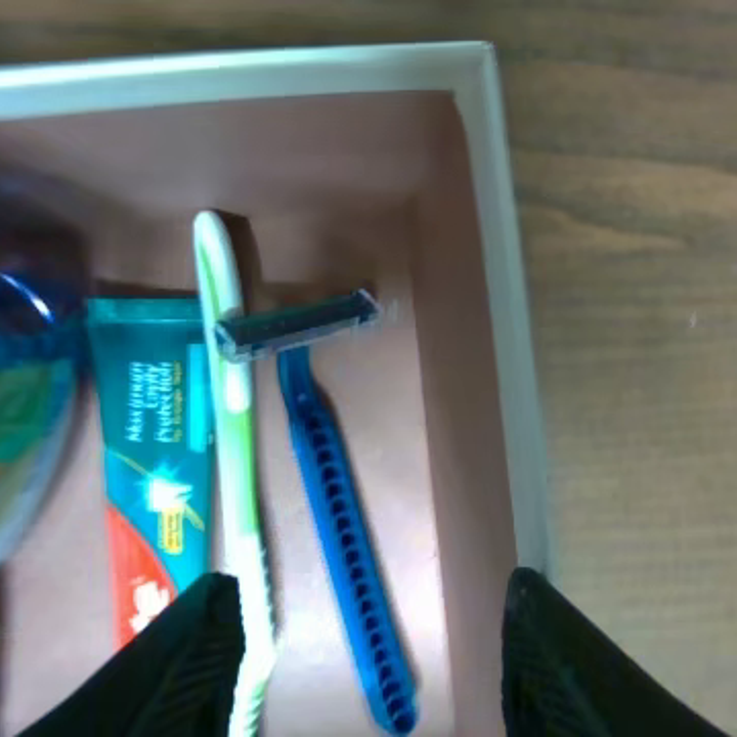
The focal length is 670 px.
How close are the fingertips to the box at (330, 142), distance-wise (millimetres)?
78
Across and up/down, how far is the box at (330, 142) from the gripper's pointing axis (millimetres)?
4 to the left, 56 up
